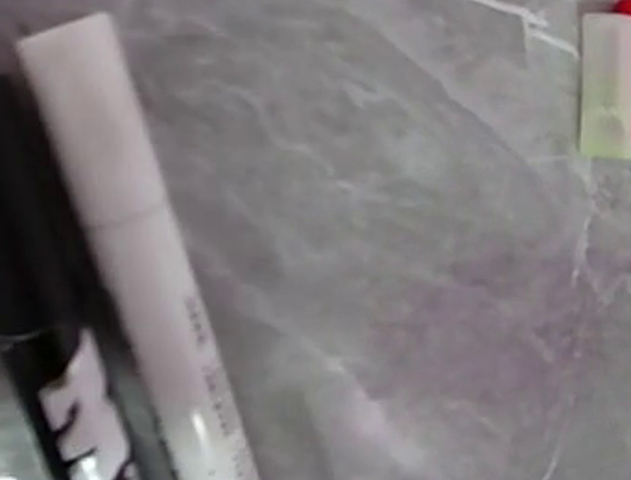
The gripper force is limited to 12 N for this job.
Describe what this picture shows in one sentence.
A white pen-like tube and a black object with white markings are on the left of a gray marbled surface, with part of a pale yellow-green object at the top right.
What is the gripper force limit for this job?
12 N
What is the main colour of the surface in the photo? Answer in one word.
Gray
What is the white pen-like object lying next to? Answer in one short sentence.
It is next to a black object with white markings.
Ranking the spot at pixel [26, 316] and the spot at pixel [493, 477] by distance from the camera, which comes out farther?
the spot at pixel [493, 477]
